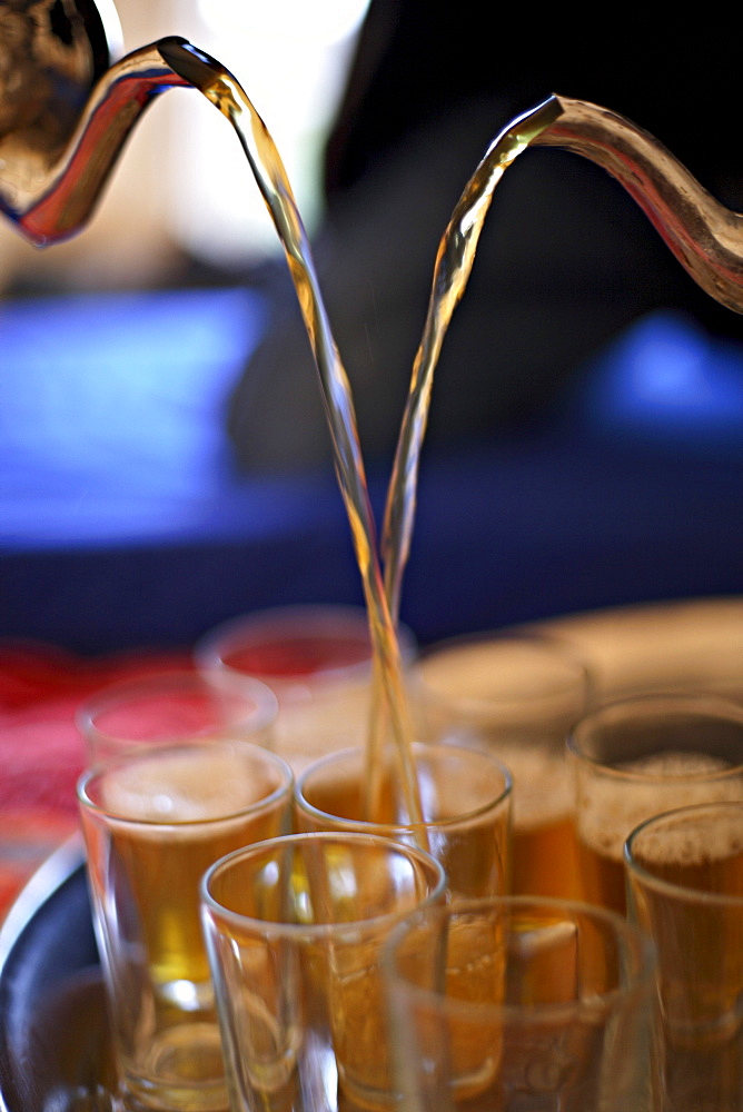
The glass of tea near (516,732) and the glass rim near (544,1011): distance? (Unit: centimetres) A rough figure will do. 20cm
Measure longest side of the glass of tea near (516,732). (Unit: centimetres) A rough figure will do. 8cm
Give me the depth of the glass rim near (544,1011). (Unit: centimetres) A rough figure will do. 37cm
Could you tell me the width of the glass of tea near (516,732)? (Unit: centimetres) A rough figure will do. 5cm
Guess the length of the glass rim near (544,1011). (Unit: centimetres) A rough figure will do. 6cm
